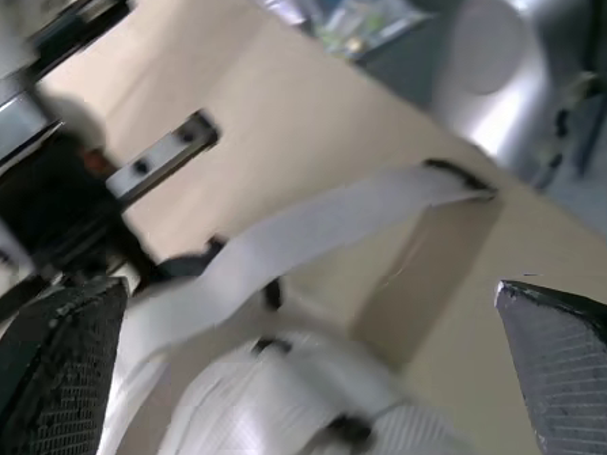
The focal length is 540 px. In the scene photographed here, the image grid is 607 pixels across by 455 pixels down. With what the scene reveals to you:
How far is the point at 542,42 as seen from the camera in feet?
1.082

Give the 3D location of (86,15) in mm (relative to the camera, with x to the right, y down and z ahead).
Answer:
(-68, -66, 165)

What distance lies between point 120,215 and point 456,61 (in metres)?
0.292

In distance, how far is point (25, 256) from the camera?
14.7 centimetres

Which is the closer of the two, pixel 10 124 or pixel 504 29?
pixel 10 124

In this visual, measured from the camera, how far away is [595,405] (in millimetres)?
75

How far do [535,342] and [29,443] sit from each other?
0.078 metres

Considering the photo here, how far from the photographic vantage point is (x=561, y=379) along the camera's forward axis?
0.084 meters

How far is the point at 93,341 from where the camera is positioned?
8.0cm

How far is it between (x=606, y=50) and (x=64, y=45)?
29.0cm

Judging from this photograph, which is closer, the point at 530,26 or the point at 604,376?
the point at 604,376

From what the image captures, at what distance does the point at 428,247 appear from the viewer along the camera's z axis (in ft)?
0.602

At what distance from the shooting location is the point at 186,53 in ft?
0.977

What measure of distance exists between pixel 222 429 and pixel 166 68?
0.785 ft

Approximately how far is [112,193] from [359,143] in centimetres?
10.1

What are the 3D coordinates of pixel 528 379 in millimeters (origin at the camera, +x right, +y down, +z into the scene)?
(39, 26, 94)

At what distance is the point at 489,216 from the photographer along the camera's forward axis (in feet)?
0.584

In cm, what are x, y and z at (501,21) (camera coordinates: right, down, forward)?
(12.1, -12.6, 34.5)

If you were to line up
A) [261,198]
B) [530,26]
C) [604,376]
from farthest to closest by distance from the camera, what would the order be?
[530,26], [261,198], [604,376]

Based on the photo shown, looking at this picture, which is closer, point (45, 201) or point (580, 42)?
point (45, 201)

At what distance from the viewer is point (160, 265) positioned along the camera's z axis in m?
0.182

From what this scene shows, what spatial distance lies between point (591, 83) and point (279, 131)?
221mm

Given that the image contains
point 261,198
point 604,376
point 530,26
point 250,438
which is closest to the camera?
point 604,376
